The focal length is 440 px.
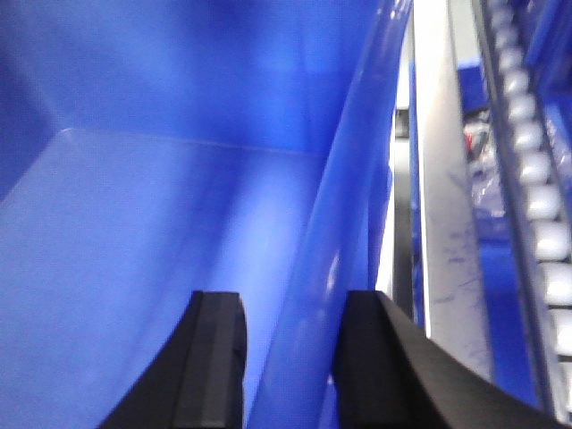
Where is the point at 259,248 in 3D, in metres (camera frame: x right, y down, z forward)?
(-0.018, 0.037, 0.321)

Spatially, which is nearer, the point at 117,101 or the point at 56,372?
the point at 56,372

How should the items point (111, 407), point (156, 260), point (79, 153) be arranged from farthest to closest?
point (79, 153)
point (156, 260)
point (111, 407)

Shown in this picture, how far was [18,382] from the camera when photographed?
280mm

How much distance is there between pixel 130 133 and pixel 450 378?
1.230 feet

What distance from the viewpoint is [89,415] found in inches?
10.41

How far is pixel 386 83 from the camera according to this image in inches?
7.18

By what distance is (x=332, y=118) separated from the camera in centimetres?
32.7

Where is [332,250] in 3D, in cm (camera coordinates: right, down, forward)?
(1.3, 1.5, 12.4)

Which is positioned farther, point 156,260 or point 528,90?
point 528,90

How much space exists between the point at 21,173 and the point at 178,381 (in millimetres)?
365

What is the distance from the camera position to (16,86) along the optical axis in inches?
14.21

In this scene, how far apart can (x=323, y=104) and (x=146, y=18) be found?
13.2 cm

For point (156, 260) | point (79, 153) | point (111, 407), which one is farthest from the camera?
point (79, 153)

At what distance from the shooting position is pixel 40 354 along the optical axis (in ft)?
0.946

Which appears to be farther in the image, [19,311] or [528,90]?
[528,90]

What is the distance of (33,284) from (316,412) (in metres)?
0.288

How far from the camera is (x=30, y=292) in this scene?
0.317m

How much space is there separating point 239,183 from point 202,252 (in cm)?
6.4

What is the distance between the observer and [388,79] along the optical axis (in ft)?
0.606

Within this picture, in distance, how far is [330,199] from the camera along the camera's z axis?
0.139 metres

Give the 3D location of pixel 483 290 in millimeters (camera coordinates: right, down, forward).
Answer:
(121, 56, 269)
